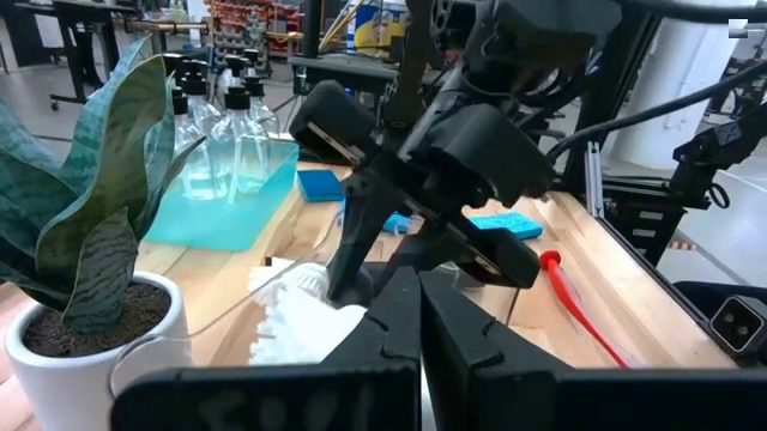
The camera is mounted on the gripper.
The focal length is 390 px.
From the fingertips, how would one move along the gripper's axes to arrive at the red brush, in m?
right 0.201 meters / down 0.182 meters / forward 0.305 meters
